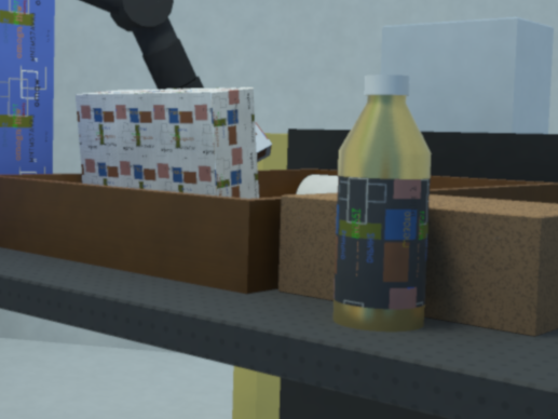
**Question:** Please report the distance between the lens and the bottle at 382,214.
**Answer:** 24 in

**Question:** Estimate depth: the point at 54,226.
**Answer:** 35 in

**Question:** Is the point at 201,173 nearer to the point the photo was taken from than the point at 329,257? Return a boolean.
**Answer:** false

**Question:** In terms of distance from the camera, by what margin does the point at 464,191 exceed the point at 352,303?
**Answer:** 15 in

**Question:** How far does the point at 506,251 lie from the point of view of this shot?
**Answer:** 24 in

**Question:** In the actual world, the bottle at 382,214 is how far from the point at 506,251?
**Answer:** 3 in

